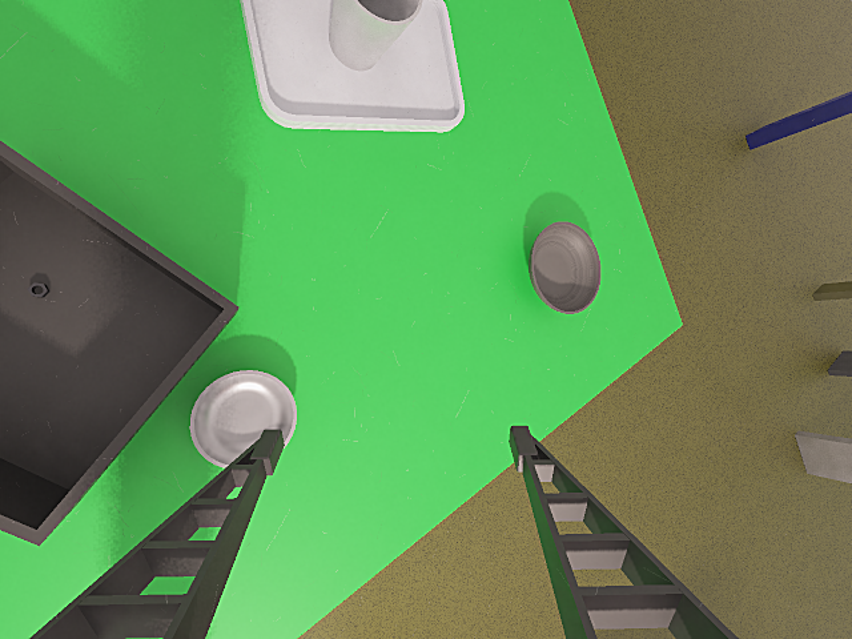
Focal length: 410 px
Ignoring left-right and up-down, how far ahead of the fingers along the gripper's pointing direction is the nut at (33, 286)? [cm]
approx. 15.4 centimetres
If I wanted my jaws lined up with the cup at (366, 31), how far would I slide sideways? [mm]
left 34 millimetres
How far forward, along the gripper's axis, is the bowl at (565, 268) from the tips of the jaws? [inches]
approx. 14.6 inches
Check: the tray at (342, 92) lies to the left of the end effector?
yes
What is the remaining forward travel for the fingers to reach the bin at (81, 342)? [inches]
approx. 5.8 inches
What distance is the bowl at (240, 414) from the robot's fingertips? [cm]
approx. 24.3 centimetres
